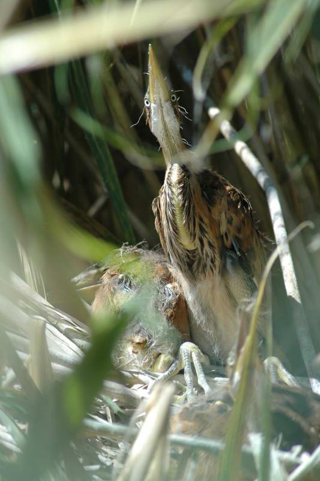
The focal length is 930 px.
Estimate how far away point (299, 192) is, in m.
0.812
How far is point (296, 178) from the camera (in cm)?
80.5
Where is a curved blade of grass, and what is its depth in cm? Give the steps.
Location: (101, 154)
Edge pixels: (73, 62), (130, 243)
Apparent size = sqrt((130 - 73)^2 + (243 - 62)^2) = 190 px
Real size ≈ 15.0 cm
Depth = focal length * real size / apparent size = 930 * 15.0 / 190 = 73.4 cm
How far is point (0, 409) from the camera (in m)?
0.508
